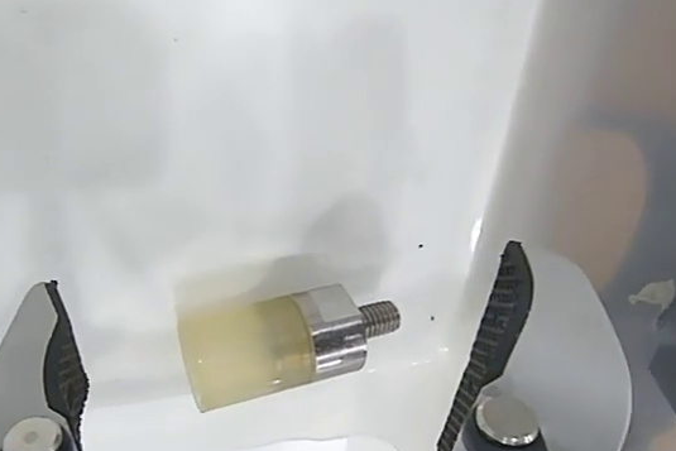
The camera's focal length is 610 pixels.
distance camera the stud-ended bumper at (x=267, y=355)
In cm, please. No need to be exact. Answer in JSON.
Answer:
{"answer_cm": 16}
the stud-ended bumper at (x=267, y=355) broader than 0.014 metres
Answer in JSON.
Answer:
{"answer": true}
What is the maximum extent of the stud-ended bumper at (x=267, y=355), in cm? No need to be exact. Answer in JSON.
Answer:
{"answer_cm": 6}
